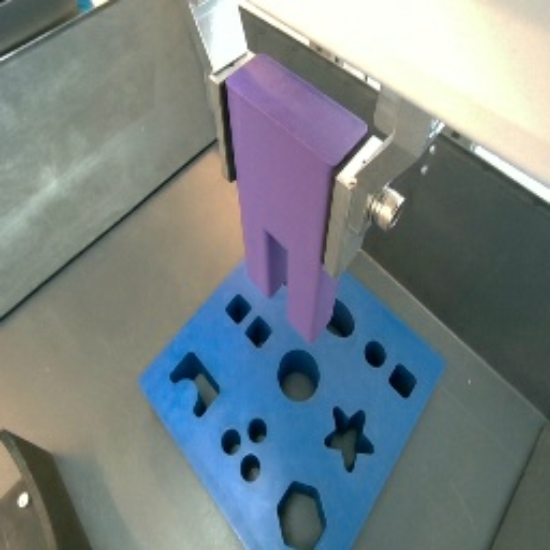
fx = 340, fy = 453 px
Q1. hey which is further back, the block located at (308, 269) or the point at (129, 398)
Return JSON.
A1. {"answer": "point at (129, 398)"}

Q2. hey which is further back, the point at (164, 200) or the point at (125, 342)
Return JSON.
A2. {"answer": "point at (164, 200)"}

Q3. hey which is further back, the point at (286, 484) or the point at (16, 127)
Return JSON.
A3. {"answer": "point at (16, 127)"}

